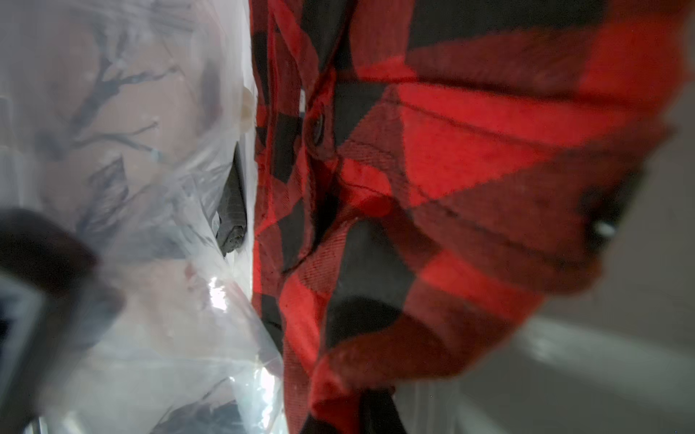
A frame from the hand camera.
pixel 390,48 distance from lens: 67 mm.
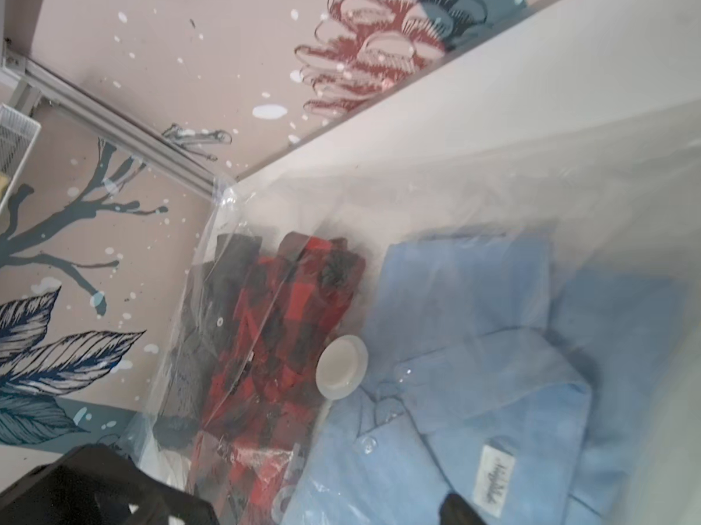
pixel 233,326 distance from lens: 476 mm.
